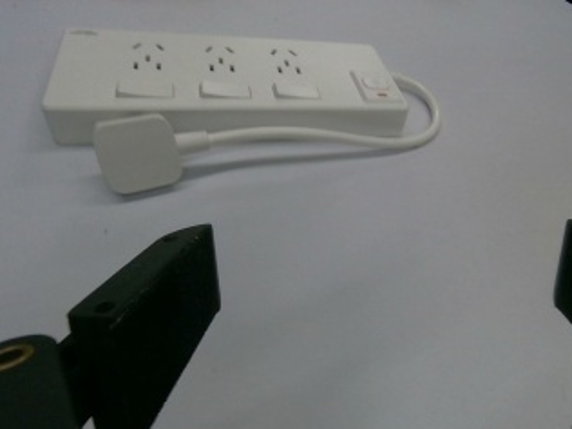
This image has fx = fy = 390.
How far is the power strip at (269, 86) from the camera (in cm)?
23.4
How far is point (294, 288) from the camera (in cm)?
19.0
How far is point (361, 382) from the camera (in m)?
0.167
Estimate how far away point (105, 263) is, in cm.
17.9
